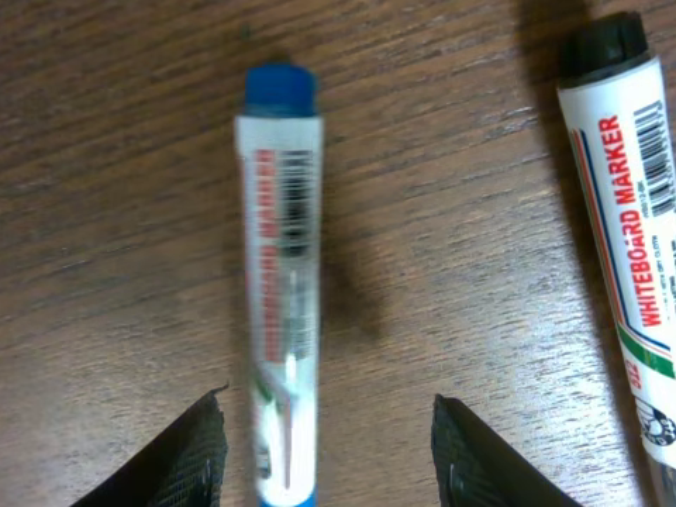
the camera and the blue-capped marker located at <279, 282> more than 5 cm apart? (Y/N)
Y
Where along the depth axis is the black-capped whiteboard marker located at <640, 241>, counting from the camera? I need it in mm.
About 88 mm.
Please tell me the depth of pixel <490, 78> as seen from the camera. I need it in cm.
I'd estimate 9.3 cm.
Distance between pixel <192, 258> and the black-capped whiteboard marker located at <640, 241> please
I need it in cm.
About 9.5 cm, straight-line.
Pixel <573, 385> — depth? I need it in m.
Around 0.118 m.
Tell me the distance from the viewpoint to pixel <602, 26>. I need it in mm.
I'd estimate 79 mm.
